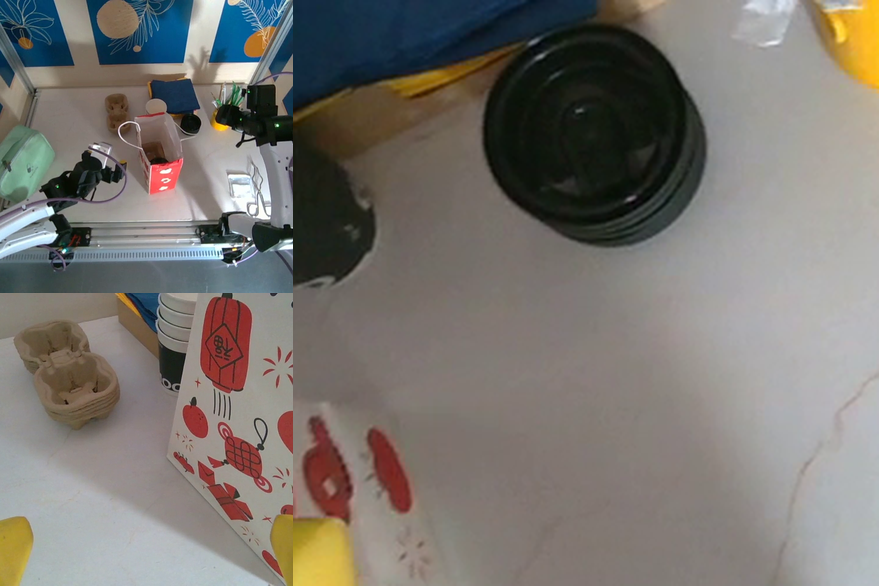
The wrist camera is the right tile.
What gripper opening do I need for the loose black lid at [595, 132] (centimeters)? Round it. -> 10 cm.
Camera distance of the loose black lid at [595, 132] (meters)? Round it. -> 0.40 m.
